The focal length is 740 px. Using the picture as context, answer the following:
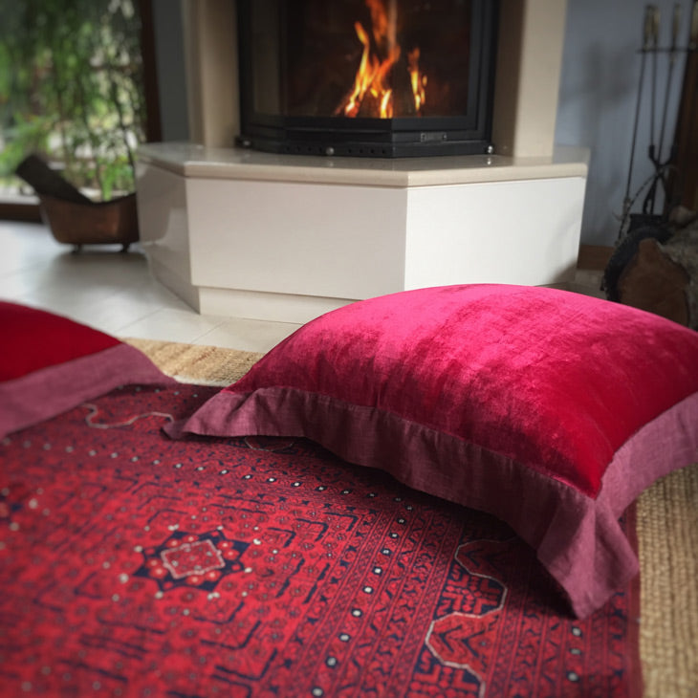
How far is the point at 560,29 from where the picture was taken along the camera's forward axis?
71.3 inches

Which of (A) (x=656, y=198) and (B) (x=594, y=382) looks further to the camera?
(A) (x=656, y=198)

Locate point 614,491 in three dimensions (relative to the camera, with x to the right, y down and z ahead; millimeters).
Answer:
(284, 153, 788)

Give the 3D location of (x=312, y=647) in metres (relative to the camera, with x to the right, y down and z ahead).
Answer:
(-0.03, 0.26, 0.65)

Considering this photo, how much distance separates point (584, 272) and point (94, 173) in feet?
4.97

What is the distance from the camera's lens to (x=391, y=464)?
906 millimetres

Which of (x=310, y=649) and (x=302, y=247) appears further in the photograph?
(x=302, y=247)

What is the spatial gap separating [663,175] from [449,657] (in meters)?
1.75

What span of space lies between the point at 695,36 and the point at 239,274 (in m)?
1.35

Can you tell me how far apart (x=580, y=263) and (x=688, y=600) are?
148 cm

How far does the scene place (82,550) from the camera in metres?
0.47

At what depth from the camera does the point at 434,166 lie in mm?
1637

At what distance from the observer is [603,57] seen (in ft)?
6.75

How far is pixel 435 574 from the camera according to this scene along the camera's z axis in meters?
0.78

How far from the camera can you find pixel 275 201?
1.66 m

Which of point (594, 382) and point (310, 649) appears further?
point (594, 382)

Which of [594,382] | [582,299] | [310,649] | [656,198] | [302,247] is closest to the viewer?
[310,649]

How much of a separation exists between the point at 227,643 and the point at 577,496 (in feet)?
1.20

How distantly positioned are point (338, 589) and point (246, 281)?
43.4 inches

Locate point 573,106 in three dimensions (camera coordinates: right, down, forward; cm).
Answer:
(65, -70, 213)

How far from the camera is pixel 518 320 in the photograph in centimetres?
92

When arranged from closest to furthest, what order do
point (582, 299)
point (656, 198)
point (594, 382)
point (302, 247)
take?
1. point (594, 382)
2. point (582, 299)
3. point (302, 247)
4. point (656, 198)

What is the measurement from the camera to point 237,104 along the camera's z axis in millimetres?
2088
